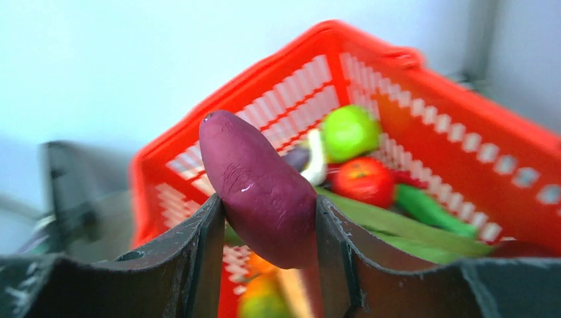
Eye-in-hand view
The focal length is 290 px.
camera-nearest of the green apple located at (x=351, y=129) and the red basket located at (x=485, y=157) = the red basket
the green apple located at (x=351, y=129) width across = 7.2 cm
